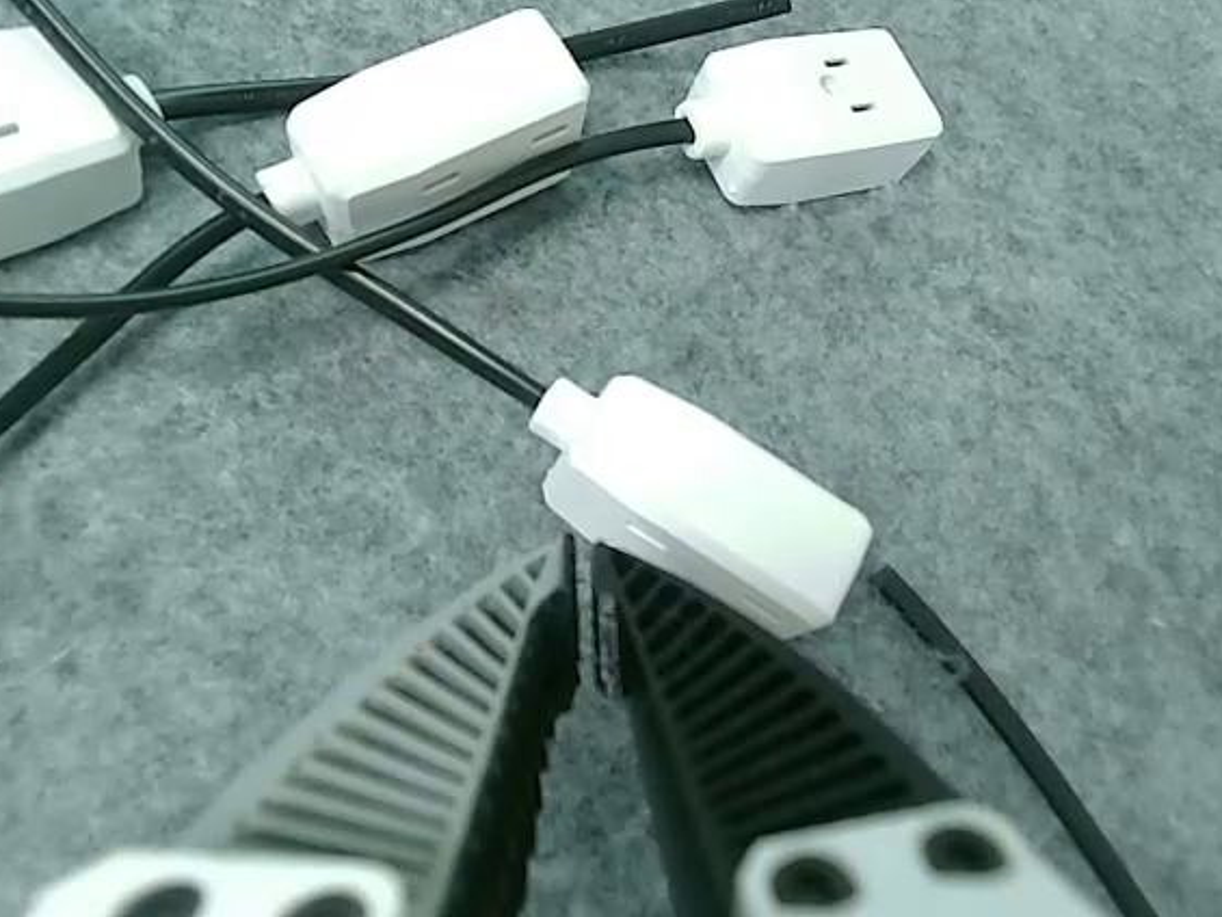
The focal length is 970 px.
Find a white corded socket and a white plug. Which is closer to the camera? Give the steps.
White corded socket: at (424, 126), depth ≈ 16.3 cm
White plug: at (814, 115), depth ≈ 19.7 cm
Compare the depths: 16.3 < 19.7
Closer to the camera: white corded socket
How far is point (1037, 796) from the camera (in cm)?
18.5
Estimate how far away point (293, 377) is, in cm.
16.9
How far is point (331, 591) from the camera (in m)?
0.158
